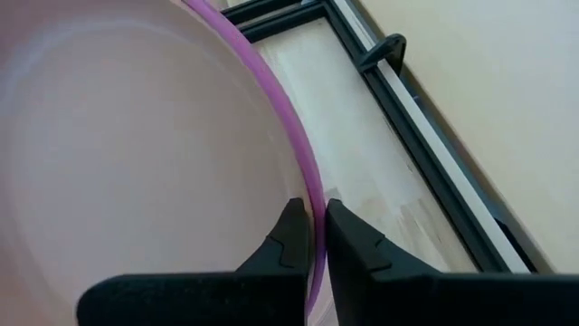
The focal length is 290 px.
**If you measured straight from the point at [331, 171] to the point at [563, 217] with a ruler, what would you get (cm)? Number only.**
25.0

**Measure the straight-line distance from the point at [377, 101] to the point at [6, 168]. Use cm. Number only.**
37.3

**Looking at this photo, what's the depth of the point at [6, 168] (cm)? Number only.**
14.2

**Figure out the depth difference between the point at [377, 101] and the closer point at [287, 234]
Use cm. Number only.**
32.4

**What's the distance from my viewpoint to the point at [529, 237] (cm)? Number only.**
30.2

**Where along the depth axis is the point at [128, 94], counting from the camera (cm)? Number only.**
12.9

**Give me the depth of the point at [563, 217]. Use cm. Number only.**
30.6

